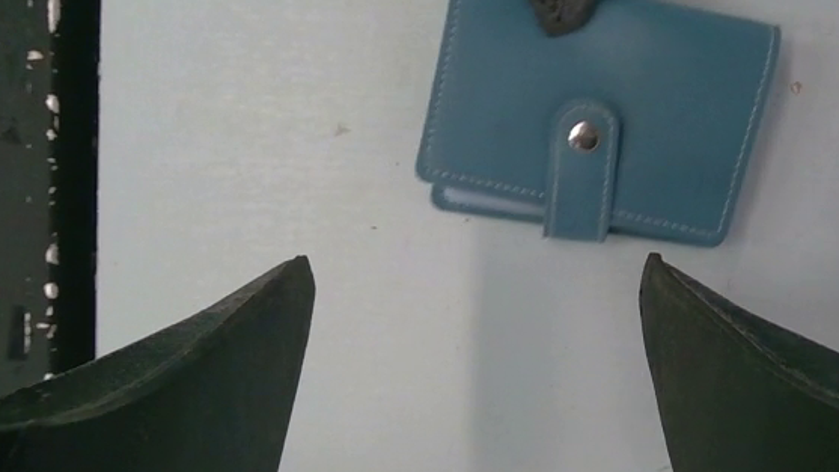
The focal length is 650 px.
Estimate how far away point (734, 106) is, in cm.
20.7
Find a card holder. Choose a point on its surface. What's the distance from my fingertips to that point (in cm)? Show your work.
Where the fingertips would meet: at (472, 276), depth ≈ 14.9 cm
Card holder: at (592, 122), depth ≈ 20.6 cm
Forward = object depth − fingertip depth = 20.6 − 14.9 = 5.7 cm
Right of the fingertips ≈ 3.7 cm
Down from the fingertips ≈ -4.2 cm
Distance = √(forward² + right² + down²) = √(5.7² + 3.7² + (-4.2)²) = 8.0 cm
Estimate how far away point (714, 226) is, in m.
0.212
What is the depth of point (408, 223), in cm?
23.2
